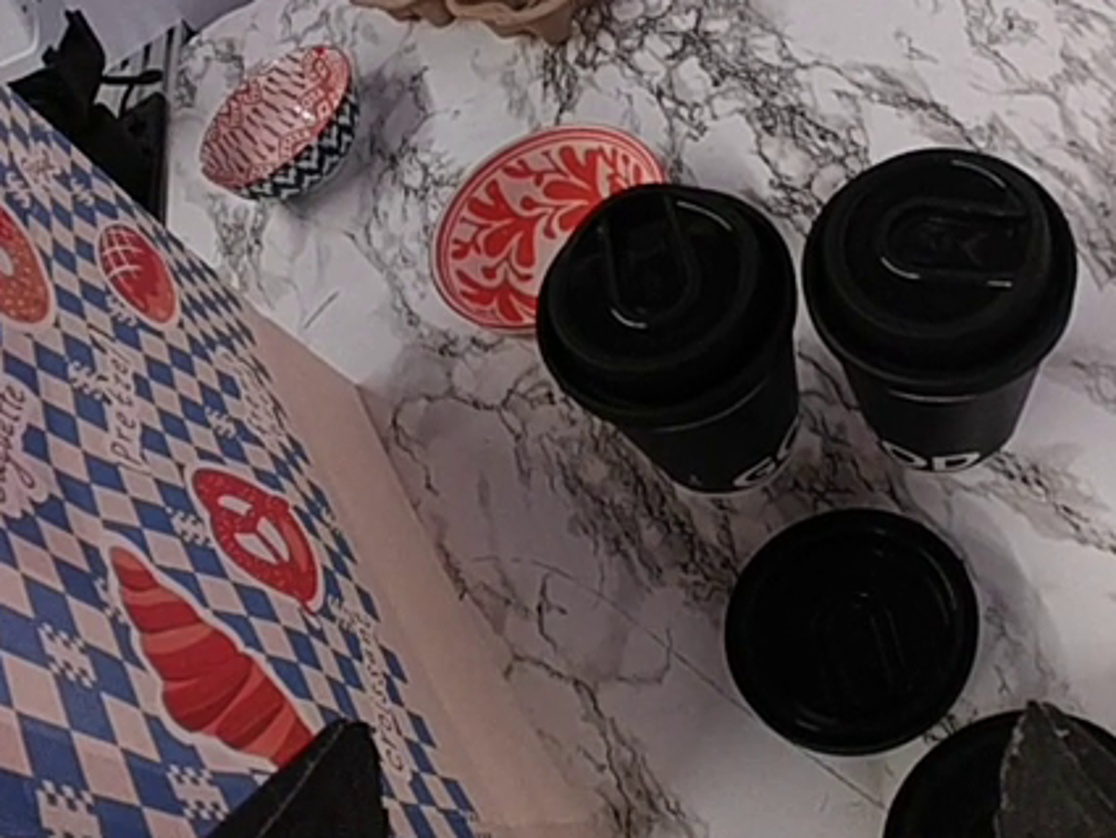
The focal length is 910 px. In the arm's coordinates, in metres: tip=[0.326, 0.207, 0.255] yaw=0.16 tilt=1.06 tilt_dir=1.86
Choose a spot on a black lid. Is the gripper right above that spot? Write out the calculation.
Black lid: at (854, 621)
Spot straight below the gripper: (839, 818)
Gap right in the image: about 0.011 m
Gap up in the image: about 0.070 m
Image right, in the arm's axes = (cos(yaw), sin(yaw)) = (cos(0.16), sin(0.16)) = (0.987, 0.159)
Image up, in the arm's axes = (-sin(yaw), cos(yaw)) = (-0.159, 0.987)
Move = gap right * image right + gap up * image up = 0.011 * (0.987, 0.159) + 0.070 * (-0.159, 0.987) = (0.000, 0.071) m
Target = tip + move = (0.326, 0.207) + (0.000, 0.071) = (0.326, 0.278) m
Distance to move = sqrt(0.000^2 + 0.071^2) = 0.071 m
Lined up (within 0.02 m)? 0.071 >= 0.02, so no
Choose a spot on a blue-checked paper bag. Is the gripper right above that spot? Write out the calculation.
Blue-checked paper bag: at (161, 608)
Spot straight below the gripper: (839, 818)
Gap right in the image: about -0.126 m
Gap up in the image: about 0.031 m
Image right, in the arm's axes = (cos(yaw), sin(yaw)) = (cos(0.16), sin(0.16)) = (0.987, 0.159)
Image up, in the arm's axes = (-sin(yaw), cos(yaw)) = (-0.159, 0.987)
Move = gap right * image right + gap up * image up = -0.126 * (0.987, 0.159) + 0.031 * (-0.159, 0.987) = (-0.129, 0.011) m
Target = tip + move = (0.326, 0.207) + (-0.129, 0.011) = (0.197, 0.218) m
Distance to move = sqrt((-0.129)^2 + 0.011^2) = 0.129 m
Lined up (within 0.02 m)? 0.129 >= 0.02, so no
